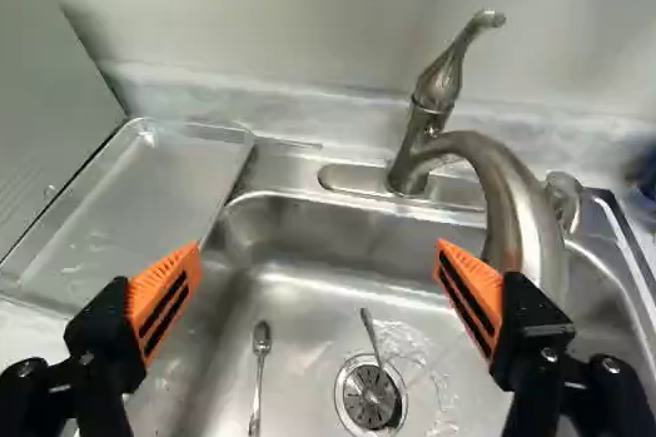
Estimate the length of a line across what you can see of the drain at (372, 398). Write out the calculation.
Real size ≈ 11.3 cm
Edge pixels: (334, 398), (406, 398)
Apparent size = 406 − 334 = 72 px
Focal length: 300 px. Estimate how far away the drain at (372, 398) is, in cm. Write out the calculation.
Distance = focal length × real size / apparent size = 300 × 11.3 / 72 = 47.1 cm
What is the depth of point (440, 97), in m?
0.31
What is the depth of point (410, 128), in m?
0.36
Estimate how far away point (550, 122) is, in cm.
42.0
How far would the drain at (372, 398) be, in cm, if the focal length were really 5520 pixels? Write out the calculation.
Distance = focal length × real size / apparent size = 5520 × 11.3 / 72 = 866.3 cm
